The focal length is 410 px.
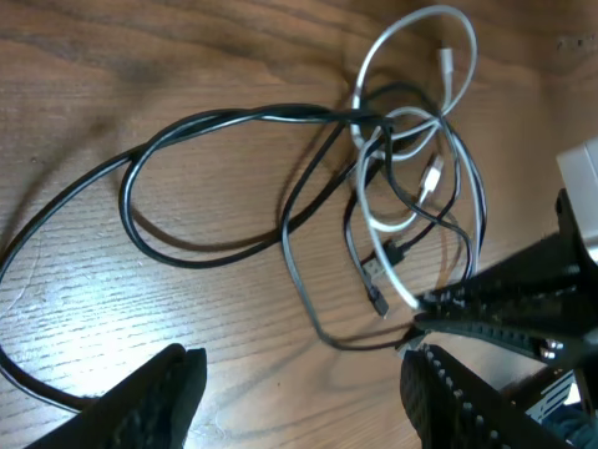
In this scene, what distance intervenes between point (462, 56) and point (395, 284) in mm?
187

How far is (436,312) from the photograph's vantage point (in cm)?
21.5

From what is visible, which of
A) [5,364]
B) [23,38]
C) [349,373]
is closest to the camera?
[23,38]

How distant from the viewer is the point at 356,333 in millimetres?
330

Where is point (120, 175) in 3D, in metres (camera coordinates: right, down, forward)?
(-0.088, -0.024, 0.200)

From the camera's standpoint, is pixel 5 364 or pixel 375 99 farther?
pixel 375 99

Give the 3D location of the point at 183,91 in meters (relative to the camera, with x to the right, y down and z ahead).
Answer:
(-0.058, -0.067, 0.205)

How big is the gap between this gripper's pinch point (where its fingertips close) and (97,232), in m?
0.149

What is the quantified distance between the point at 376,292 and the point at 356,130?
0.433ft

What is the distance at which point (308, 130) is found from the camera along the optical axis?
0.825 feet

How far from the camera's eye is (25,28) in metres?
0.165

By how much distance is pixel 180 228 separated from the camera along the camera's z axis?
0.734 ft

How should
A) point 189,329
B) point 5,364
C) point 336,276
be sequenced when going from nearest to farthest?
point 5,364, point 189,329, point 336,276

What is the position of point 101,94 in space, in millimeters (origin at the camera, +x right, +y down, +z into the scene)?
(-91, -60, 186)

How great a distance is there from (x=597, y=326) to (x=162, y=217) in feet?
0.682

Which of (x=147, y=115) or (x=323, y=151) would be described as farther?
(x=323, y=151)

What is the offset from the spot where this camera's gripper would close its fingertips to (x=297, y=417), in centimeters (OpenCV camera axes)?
(-0.2, 11.8, 22.2)

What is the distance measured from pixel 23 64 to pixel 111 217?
75mm

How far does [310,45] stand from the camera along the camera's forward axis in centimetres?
23.7

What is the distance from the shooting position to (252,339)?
0.272 metres

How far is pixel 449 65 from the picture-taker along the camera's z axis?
0.301m

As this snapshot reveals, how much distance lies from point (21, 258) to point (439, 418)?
19.0 cm

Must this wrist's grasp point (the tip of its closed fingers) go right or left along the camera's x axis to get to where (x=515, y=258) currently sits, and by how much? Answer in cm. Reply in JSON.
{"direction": "right", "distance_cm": 10.5}

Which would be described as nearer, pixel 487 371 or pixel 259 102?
pixel 259 102

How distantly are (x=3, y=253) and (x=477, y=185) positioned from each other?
0.349 m

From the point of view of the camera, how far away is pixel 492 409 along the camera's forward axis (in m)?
0.064

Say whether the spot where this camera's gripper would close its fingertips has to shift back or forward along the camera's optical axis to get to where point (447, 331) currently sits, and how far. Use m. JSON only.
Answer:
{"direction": "forward", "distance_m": 0.114}
